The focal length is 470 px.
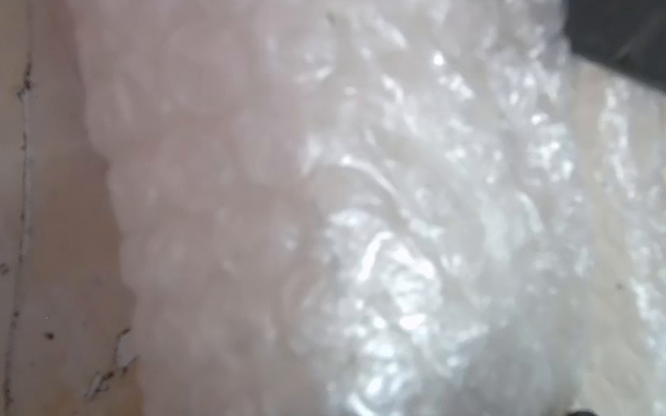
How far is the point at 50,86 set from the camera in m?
0.106

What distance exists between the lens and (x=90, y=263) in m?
0.109

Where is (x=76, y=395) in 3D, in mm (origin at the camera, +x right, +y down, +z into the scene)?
(-53, 37, 109)

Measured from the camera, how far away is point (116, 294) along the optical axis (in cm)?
11.0

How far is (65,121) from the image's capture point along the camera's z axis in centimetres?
10.7

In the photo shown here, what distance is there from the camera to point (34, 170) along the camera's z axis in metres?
0.106

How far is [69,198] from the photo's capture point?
4.24 inches

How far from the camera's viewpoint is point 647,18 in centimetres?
5.5

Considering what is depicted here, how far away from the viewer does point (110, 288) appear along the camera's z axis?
0.110 m

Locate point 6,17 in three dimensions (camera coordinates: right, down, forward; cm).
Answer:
(-6.7, -3.8, 10.4)

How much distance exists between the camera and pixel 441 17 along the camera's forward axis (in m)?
0.058

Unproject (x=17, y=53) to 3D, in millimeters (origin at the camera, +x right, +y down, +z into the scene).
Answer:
(-65, -31, 105)

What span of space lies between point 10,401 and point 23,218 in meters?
0.035
